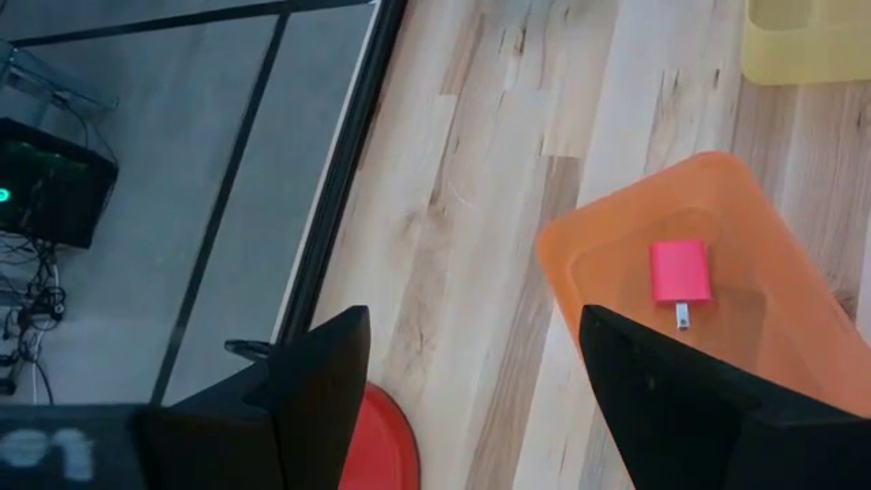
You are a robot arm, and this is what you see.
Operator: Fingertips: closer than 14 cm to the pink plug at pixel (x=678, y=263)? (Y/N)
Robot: N.
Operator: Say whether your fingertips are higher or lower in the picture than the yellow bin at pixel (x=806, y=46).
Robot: The fingertips are lower in the picture.
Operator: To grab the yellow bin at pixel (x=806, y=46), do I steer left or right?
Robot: Confirmed: right.
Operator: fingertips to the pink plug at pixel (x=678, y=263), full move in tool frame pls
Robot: You'd move 5.6 in right, 1.9 in down and 6.4 in forward.
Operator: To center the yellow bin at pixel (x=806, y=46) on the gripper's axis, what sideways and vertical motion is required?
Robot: Shift 8.4 in right and 3.2 in up.
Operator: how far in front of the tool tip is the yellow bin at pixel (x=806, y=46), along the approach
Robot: Around 7.7 in forward.
